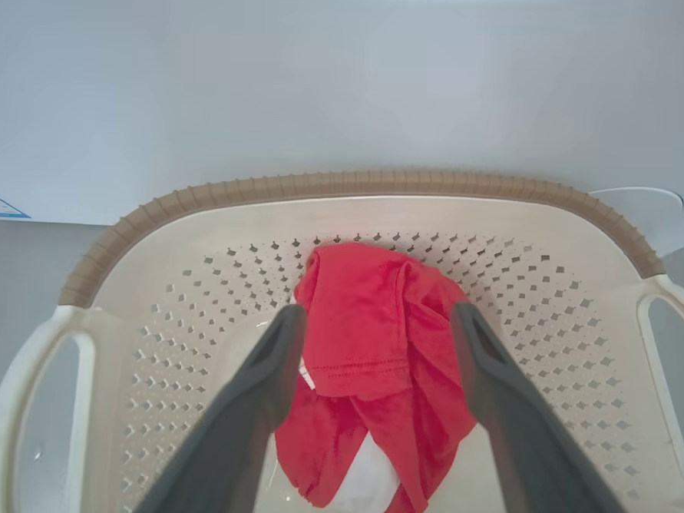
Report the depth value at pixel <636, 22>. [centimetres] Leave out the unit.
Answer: 13.8
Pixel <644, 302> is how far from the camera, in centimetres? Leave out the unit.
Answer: 17.6
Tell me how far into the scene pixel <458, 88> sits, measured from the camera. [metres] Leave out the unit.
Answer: 0.178
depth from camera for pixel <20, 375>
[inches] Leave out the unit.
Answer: 6.5
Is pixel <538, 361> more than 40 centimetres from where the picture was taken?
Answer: no
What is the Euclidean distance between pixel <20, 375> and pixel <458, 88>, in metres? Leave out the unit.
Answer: 0.234
